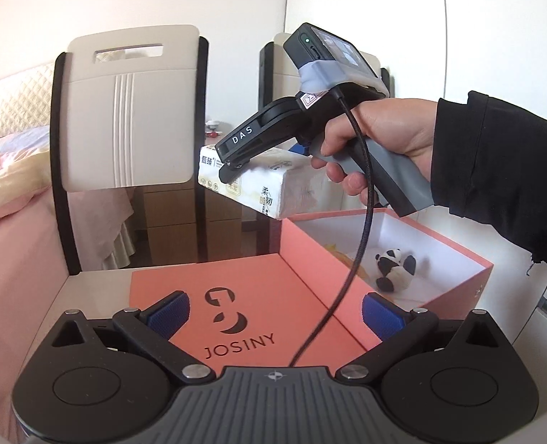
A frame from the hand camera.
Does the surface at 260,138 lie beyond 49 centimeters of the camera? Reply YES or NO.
NO.
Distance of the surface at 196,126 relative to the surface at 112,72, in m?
Approximately 0.211 meters.
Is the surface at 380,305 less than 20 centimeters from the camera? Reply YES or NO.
YES.
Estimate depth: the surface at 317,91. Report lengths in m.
Approximately 0.178 meters.
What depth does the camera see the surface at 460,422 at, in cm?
Approximately 3.3 centimeters.
